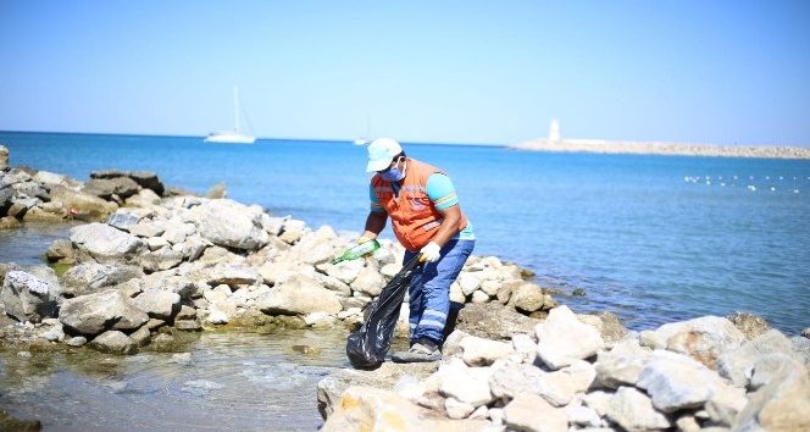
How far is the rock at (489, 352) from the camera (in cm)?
492.2
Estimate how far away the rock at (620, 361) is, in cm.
393.8
